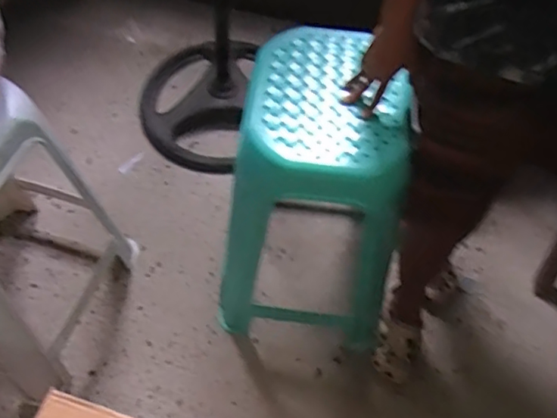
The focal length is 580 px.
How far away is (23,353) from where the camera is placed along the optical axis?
118.8 cm

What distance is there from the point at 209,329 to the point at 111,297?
0.903 ft

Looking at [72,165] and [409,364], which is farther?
[72,165]

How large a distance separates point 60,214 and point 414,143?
3.619 ft

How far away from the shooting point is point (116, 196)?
1.69 meters

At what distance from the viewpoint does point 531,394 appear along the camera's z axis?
1413 mm

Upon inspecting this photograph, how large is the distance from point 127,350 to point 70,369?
0.456ft

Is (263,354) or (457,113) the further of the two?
(263,354)

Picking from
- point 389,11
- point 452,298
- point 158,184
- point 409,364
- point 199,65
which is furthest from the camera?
point 199,65

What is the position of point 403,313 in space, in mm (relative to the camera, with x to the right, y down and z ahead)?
(298, 247, 1386)

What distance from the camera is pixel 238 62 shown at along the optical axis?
73.80 inches

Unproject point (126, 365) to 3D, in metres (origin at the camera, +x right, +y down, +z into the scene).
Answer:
(-0.368, 0.379, 1.411)

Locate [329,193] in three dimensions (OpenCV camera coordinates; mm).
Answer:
(85, -26, 971)

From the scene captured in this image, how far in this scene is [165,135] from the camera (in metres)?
1.83

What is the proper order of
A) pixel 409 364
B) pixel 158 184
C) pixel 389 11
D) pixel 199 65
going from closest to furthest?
pixel 389 11 → pixel 409 364 → pixel 158 184 → pixel 199 65

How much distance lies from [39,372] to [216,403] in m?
0.40

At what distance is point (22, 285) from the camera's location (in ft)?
4.94

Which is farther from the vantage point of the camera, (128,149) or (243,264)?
(128,149)

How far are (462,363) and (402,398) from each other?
0.20 m

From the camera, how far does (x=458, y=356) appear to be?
4.874ft

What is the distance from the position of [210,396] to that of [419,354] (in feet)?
1.68

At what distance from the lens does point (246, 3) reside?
1682mm

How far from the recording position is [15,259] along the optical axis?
152.0 cm
